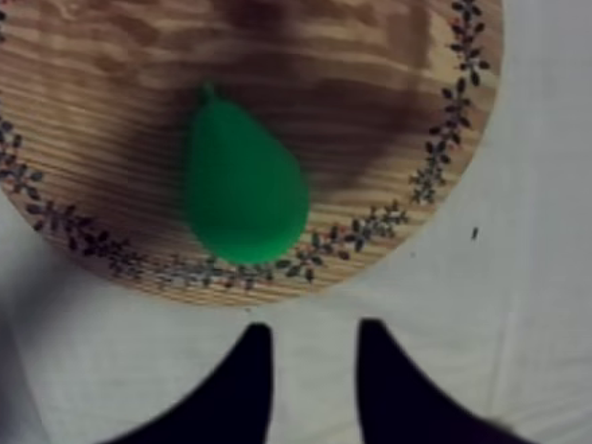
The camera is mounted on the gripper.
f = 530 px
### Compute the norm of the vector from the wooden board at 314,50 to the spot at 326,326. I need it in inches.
6.5 in

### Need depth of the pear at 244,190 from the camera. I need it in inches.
9.1 in

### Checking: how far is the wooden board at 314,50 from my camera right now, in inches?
10.5 in

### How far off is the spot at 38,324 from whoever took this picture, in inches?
11.5 in

